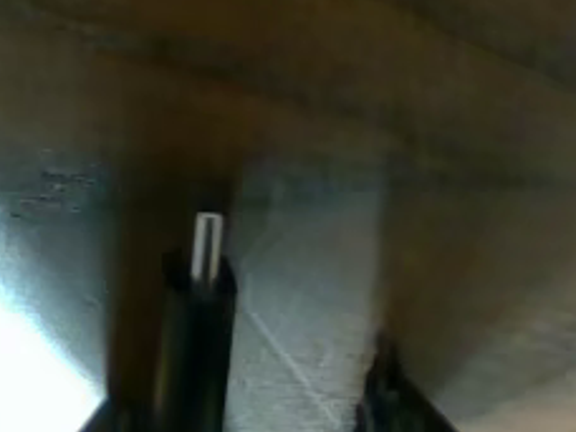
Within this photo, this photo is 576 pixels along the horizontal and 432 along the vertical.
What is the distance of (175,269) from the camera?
8.2 centimetres

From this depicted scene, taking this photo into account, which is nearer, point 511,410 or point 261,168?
point 261,168

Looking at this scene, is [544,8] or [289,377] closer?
[544,8]

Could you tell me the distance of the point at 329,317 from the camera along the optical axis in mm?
88

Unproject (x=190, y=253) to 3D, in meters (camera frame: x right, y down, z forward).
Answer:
(-0.010, 0.004, 0.081)

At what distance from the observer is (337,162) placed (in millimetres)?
77

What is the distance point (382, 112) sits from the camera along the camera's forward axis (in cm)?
7.4

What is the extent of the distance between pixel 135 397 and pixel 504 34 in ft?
0.180

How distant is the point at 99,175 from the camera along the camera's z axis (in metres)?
0.075

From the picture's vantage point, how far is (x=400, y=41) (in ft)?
0.230

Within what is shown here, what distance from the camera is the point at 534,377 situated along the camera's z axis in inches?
3.76

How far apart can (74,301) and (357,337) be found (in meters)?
0.030

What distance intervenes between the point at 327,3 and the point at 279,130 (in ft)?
0.041

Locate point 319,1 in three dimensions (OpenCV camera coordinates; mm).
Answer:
(3, -18, 67)

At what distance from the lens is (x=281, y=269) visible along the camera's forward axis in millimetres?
83

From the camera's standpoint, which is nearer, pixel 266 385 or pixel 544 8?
pixel 544 8

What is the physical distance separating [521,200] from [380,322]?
0.020 m

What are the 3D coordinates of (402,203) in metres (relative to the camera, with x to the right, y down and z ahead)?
(0.011, -0.001, 0.080)

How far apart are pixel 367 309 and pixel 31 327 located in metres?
0.035

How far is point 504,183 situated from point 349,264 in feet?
0.056

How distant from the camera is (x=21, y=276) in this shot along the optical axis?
81 mm
